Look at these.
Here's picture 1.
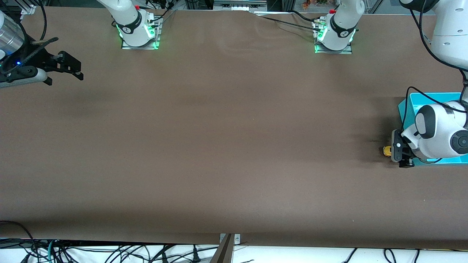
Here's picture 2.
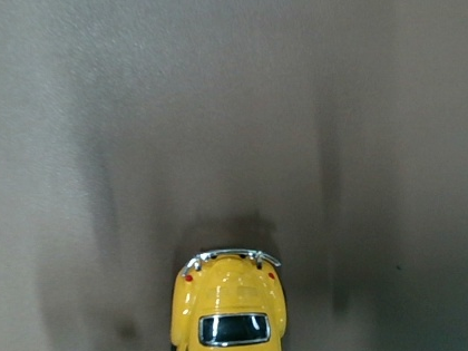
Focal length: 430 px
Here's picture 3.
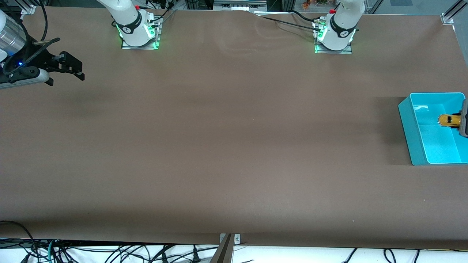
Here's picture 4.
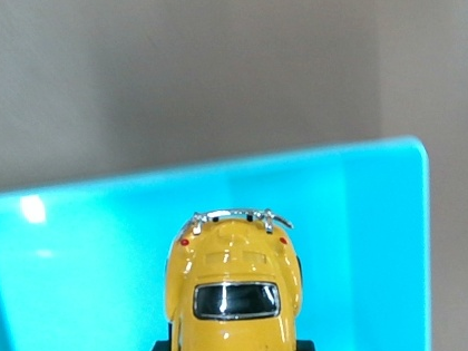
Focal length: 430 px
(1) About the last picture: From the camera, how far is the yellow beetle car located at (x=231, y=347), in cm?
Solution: That's 12.3 cm.
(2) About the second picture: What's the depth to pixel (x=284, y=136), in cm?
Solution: 18.2 cm from the camera.
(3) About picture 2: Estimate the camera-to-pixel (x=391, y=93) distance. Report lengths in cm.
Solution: 18.6 cm from the camera.
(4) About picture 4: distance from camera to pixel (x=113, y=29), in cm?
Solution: Maybe 32.3 cm.
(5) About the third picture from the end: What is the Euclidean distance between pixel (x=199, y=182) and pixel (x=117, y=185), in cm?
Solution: About 3.2 cm.
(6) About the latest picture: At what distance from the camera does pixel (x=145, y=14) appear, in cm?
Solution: It's 32.8 cm away.
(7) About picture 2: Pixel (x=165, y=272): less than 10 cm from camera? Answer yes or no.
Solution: no
